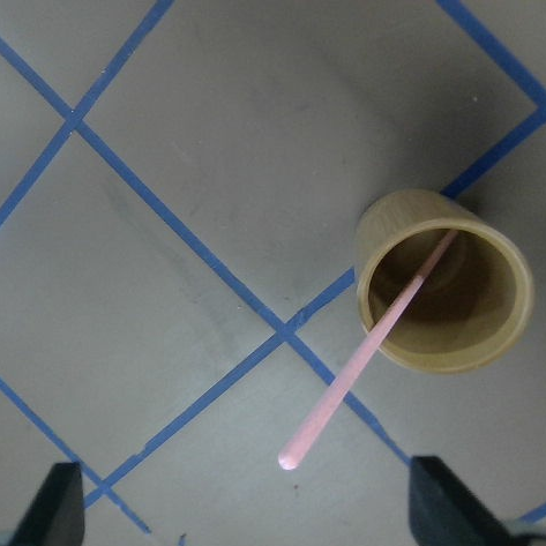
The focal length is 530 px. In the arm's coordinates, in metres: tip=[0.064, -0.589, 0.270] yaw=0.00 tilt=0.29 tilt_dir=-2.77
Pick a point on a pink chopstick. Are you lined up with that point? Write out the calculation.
Pink chopstick: at (294, 450)
Going straight down, the gripper lands at: (311, 285)
Error right in the picture: about 0.009 m (as if seen from straight overhead; perspective puts the point's pixel left of the landing spot)
Error up in the picture: about -0.024 m
Picture right, in the arm's axes = (cos(yaw), sin(yaw)) = (cos(0.00), sin(0.00)) = (1.000, 0.000)
Picture up, in the arm's axes = (-sin(yaw), cos(yaw)) = (0.000, 1.000)
Move = error right * picture right + error up * picture up = 0.009 * (1.000, 0.000) + (-0.024) * (0.000, 1.000) = (0.009, -0.024) m
Goal = tip + move = (0.064, -0.589) + (0.009, -0.024) = (0.073, -0.613) m
Distance to move = sqrt(0.009^2 + (-0.024)^2) = 0.026 m
Lined up (within 0.02 m)? 0.026 >= 0.02, so no
